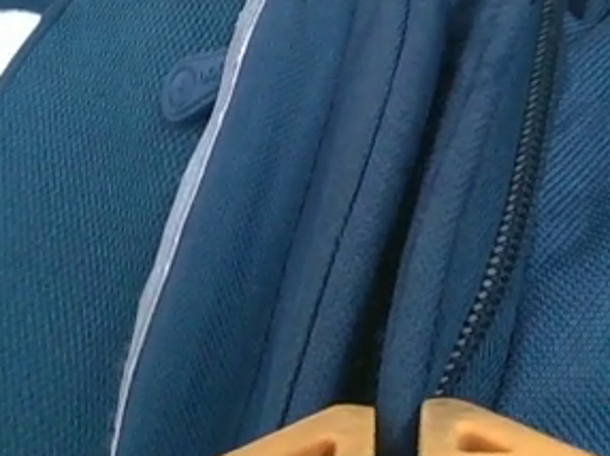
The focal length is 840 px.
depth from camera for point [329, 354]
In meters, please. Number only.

0.106

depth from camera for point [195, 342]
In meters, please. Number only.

0.130

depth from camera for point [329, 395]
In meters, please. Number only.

0.104

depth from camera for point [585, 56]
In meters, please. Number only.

0.130

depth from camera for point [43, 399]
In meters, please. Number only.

0.141

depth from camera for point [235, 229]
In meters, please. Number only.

0.133

